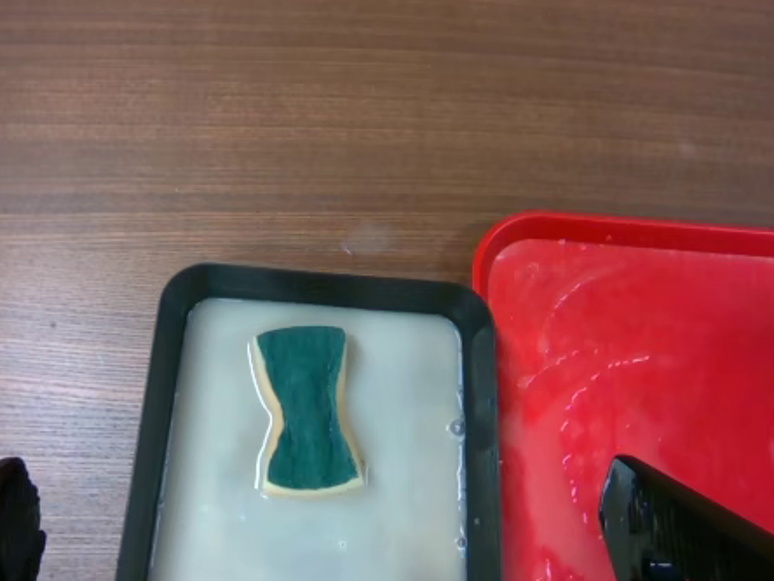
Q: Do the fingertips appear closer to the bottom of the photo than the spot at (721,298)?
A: yes
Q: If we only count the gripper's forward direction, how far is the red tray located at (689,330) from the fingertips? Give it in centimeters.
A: 24.0
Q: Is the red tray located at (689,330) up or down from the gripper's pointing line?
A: down
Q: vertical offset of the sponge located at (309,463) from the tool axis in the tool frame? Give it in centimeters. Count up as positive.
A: -14.1
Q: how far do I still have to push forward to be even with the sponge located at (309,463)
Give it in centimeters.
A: 15.5
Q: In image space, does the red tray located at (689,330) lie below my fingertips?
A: no
